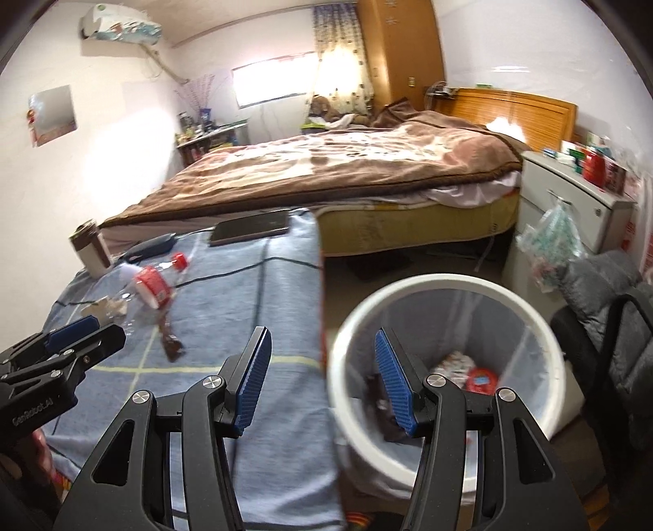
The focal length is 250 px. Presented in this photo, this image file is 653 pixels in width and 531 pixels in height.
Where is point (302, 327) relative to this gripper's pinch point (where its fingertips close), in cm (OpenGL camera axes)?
(-1.9, -2.2, -12.7)

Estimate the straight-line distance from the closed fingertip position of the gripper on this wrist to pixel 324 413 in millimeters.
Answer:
103

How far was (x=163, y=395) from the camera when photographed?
0.670ft

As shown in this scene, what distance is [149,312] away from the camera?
0.316 meters

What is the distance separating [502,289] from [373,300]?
0.161 metres

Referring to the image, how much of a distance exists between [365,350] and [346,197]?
1.921ft

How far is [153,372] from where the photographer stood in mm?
229

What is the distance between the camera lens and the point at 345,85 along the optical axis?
7.111 ft

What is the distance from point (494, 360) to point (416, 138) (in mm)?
1413

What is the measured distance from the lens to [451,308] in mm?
288

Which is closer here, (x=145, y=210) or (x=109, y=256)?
(x=109, y=256)

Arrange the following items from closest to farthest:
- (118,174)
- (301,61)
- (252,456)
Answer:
(252,456)
(118,174)
(301,61)

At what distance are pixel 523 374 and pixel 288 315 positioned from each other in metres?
0.285

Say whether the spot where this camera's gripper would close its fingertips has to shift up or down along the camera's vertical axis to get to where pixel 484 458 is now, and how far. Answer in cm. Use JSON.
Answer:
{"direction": "down", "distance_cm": 2.1}

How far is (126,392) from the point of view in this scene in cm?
20.6

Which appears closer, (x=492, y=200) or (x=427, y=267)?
(x=492, y=200)

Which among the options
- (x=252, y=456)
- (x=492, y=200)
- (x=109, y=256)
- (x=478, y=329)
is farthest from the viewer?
(x=492, y=200)

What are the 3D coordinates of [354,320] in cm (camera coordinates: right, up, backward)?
(3.5, -5.0, -25.4)

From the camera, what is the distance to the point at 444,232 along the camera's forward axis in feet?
2.565

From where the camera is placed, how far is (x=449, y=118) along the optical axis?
1.269m

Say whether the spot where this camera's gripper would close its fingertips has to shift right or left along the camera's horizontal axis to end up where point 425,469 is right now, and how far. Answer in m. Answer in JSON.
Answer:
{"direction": "right", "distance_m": 0.025}

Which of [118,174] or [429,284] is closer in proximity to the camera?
[429,284]

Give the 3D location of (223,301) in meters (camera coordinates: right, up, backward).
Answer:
(-0.125, -0.039, -0.310)

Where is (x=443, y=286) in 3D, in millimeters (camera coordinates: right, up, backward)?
(150, -19, -280)

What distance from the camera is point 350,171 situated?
864 mm

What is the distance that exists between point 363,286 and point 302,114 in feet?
7.444

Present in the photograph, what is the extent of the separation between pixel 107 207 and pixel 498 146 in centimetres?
228.2
